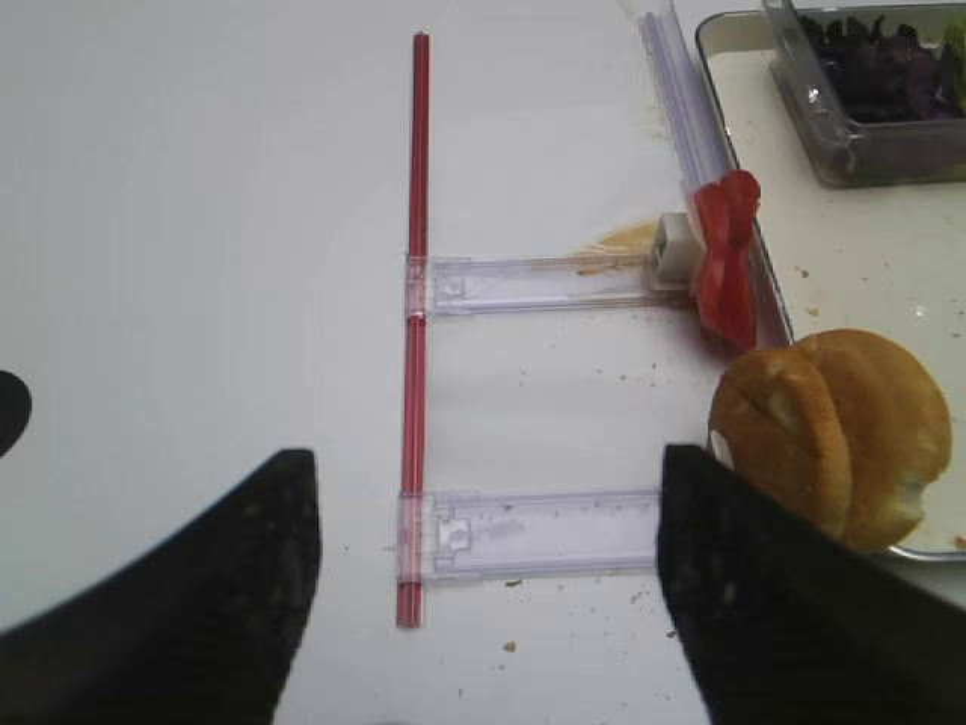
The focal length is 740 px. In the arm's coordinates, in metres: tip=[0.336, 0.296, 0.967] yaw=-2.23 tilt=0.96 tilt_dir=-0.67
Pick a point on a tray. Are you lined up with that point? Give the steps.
Tray: pixel (864, 257)
Where the gripper would land, going straight down: (477, 691)
Gap right in the image ≈ 0.211 m
Gap up in the image ≈ 0.212 m
Image right, in the arm's axes = (cos(yaw), sin(yaw)) = (cos(-2.23), sin(-2.23)) = (-0.612, -0.790)
Image up, in the arm's axes = (-sin(yaw), cos(yaw)) = (0.790, -0.612)
Move = gap right × image right + gap up × image up = 0.211 × (-0.612, -0.790) + 0.212 × (0.790, -0.612) = (0.038, -0.296) m
Target = tip + move = (0.336, 0.296) + (0.038, -0.296) = (0.374, 0.000) m
Length of the move = √(0.038² + (-0.296)²) = 0.298 m
Lined up (within 0.02 m)? 0.298 ≥ 0.02, so no
